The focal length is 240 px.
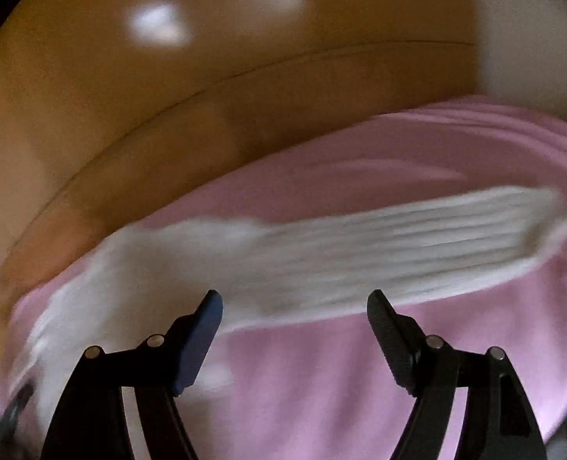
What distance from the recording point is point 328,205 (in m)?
0.279

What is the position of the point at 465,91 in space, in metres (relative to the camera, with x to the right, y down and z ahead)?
(0.544, -0.426, 0.483)

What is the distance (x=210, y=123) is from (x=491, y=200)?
471mm

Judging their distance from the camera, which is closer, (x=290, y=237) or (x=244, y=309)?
(x=244, y=309)

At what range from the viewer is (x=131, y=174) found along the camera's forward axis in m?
0.431

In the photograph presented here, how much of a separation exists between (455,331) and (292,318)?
0.431 ft

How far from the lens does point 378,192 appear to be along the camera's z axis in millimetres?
265

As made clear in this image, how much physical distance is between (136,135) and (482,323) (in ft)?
1.881

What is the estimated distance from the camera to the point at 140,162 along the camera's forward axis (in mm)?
423

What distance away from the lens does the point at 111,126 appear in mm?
351

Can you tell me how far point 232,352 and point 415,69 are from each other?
66.8 cm

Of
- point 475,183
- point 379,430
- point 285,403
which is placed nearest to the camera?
point 379,430

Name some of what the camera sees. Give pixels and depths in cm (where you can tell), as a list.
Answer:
- ribbed sleeve [430, 241]: 19.2 cm
- wooden headboard [177, 129]: 40.9 cm
- pink sheet [352, 381]: 13.7 cm
- pale wall [539, 51]
- garment [157, 261]: 29.5 cm

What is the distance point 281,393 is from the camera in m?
0.145

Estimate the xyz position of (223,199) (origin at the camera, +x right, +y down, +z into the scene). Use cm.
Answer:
(-9.4, -4.7, 36.7)

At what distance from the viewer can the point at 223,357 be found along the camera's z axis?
0.574ft

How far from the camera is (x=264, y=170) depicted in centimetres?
39.3

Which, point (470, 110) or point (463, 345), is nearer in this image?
point (463, 345)
